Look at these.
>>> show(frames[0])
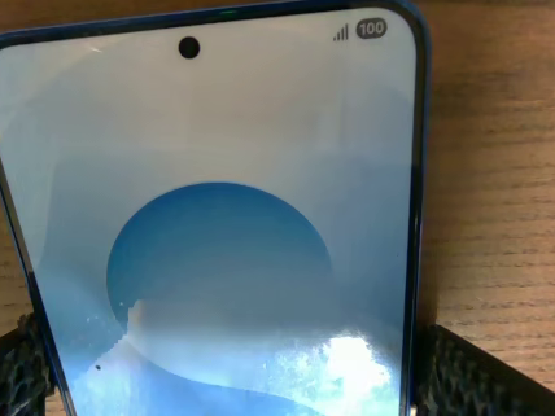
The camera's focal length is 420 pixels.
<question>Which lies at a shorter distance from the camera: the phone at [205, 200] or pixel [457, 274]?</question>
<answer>The phone at [205, 200]</answer>
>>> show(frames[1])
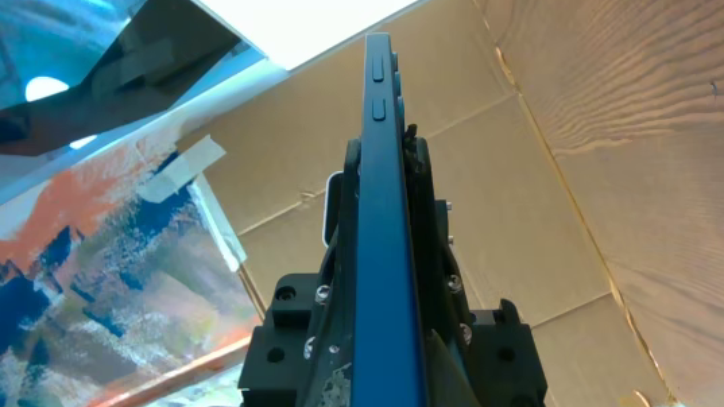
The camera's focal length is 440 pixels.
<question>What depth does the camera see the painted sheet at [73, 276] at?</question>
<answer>86.3 centimeters</answer>
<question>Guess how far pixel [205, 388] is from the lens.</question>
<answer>84.1 centimeters</answer>
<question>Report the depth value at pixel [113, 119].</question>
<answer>82.8 centimeters</answer>
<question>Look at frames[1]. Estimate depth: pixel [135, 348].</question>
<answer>85.4 centimeters</answer>
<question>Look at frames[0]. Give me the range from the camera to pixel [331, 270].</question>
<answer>8.1 centimeters</answer>
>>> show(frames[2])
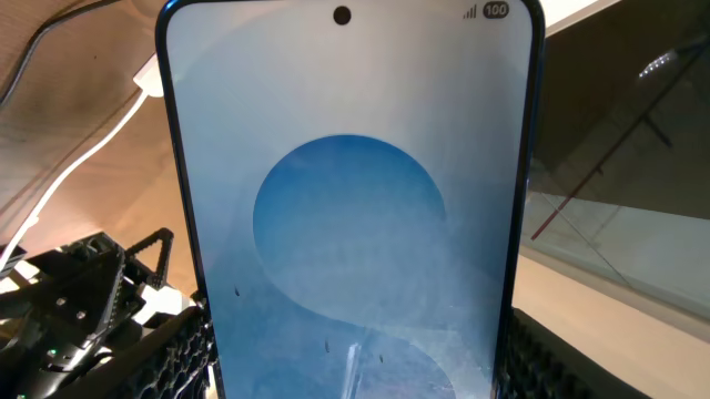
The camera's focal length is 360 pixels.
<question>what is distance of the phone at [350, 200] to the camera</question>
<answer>8.0 centimeters</answer>
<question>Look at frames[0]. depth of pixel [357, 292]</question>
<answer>8.4 centimeters</answer>
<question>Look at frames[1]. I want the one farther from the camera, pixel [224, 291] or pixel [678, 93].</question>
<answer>Pixel [224, 291]</answer>
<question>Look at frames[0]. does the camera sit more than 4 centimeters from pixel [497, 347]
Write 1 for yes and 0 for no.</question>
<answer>1</answer>
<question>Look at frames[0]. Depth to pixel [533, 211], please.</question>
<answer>9.1 centimeters</answer>
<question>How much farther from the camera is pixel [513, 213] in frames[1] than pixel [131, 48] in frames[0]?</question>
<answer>68.7 centimeters</answer>
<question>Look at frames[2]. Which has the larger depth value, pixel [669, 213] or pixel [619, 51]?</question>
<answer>Pixel [669, 213]</answer>
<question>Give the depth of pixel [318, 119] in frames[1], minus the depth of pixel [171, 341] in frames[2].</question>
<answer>70.4 centimeters</answer>
